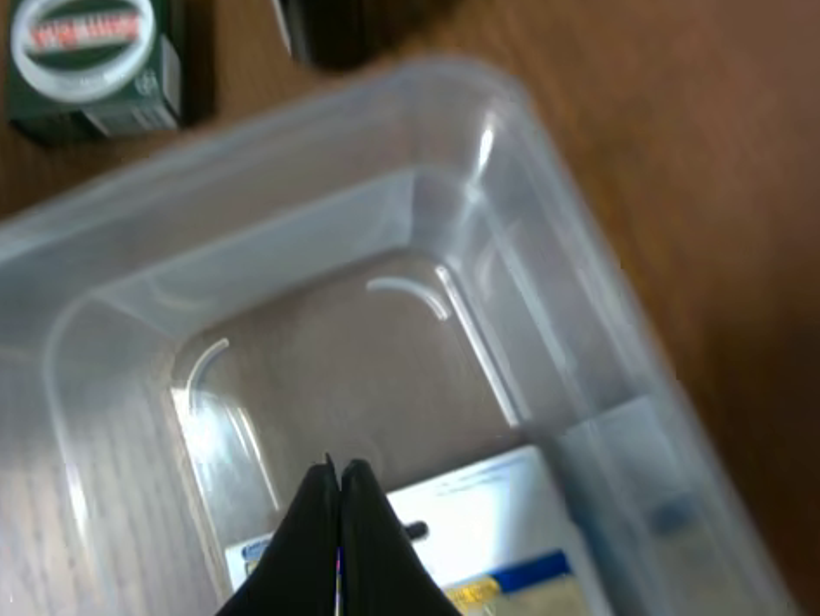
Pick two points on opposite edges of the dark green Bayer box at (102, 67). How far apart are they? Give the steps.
Actual size ~ 6.3 cm
Opposite edges: (9, 67), (181, 67)
Apparent size = 181 - 9 = 172 px
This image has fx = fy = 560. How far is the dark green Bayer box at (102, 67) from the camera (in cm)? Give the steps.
Depth = focal length * actual size / apparent size = 560 * 6.3 / 172 = 20.5 cm
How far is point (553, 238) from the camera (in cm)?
19.9
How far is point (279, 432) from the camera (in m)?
0.197
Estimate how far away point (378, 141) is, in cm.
21.3
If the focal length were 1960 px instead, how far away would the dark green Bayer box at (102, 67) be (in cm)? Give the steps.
Depth = focal length * actual size / apparent size = 1960 * 6.3 / 172 = 71.8 cm
